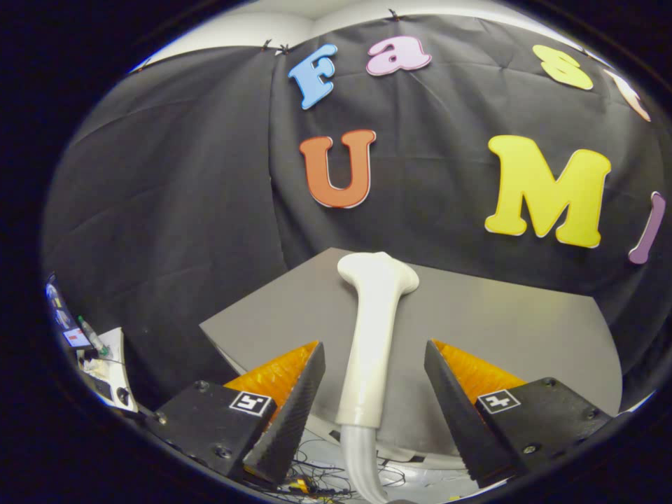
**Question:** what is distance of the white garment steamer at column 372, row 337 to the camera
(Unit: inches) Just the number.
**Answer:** 7

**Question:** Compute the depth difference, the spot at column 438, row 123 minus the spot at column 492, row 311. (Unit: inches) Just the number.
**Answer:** 10

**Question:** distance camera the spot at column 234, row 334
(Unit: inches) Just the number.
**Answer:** 10

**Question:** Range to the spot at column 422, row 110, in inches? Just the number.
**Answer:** 20

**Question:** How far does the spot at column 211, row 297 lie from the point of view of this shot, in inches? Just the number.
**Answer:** 30

